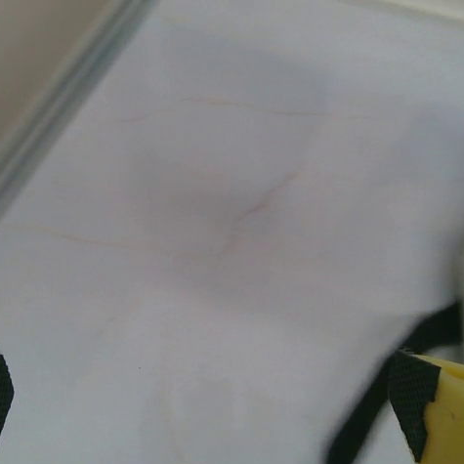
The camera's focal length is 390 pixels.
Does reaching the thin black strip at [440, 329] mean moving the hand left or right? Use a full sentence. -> With the gripper as reference, the thin black strip at [440, 329] sits to the right.
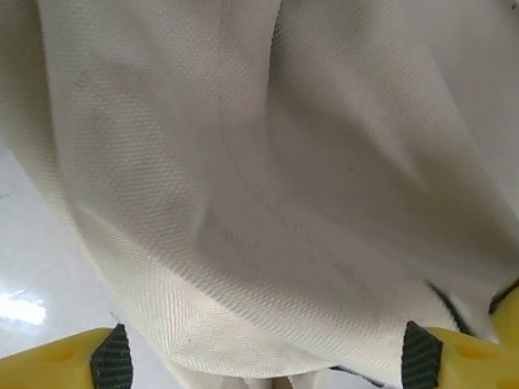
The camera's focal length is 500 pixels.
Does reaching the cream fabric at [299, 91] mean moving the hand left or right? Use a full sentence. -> With the gripper as reference, the cream fabric at [299, 91] sits to the right.
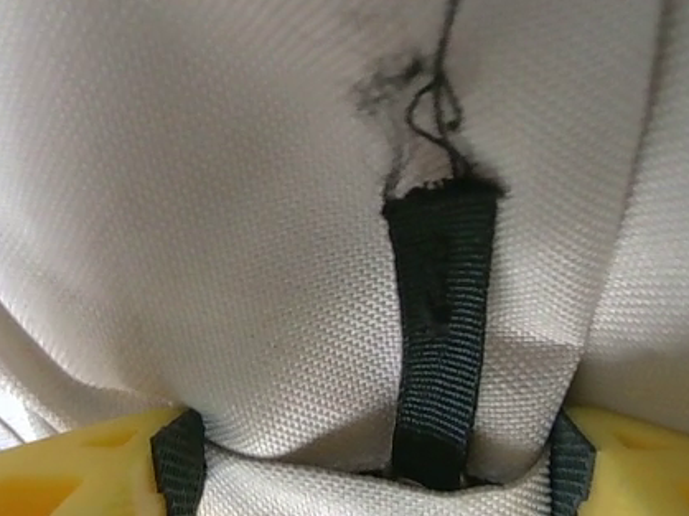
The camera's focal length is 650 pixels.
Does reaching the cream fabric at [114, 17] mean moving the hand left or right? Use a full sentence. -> With the gripper as reference, the cream fabric at [114, 17] sits to the left.
